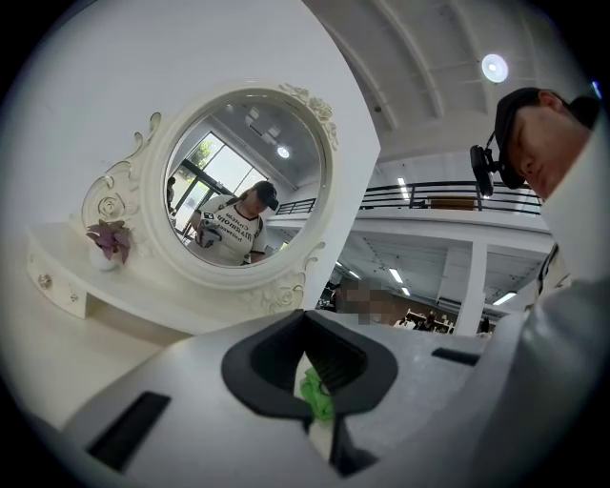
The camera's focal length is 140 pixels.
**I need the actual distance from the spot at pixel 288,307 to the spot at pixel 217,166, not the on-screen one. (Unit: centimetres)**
Straight line: 46.9 centimetres.

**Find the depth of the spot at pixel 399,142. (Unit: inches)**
Approximately 122.9 inches.

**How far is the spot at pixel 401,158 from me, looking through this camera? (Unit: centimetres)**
About 319.3 centimetres.

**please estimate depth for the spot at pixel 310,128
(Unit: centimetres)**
That's 44.5 centimetres.

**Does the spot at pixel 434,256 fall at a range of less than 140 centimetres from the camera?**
no

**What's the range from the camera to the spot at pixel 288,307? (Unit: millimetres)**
Estimated at 450 millimetres.

